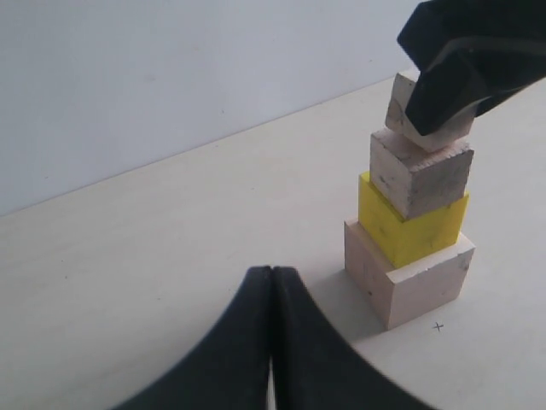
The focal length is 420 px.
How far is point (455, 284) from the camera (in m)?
0.389
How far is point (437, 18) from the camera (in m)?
0.201
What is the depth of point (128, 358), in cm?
40.6
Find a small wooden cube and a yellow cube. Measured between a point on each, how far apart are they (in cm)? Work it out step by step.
Small wooden cube: pixel (403, 294), depth ≈ 35.9 cm
Yellow cube: pixel (406, 241), depth ≈ 32.9 cm
Difference in the image plane ≈ 4.9 cm
Depth difference = 35.9 - 32.9 = 3.0 cm
Distance = √(difference in the image plane² + depth difference²) = √(4.9² + 3.0²) = 5.7 cm
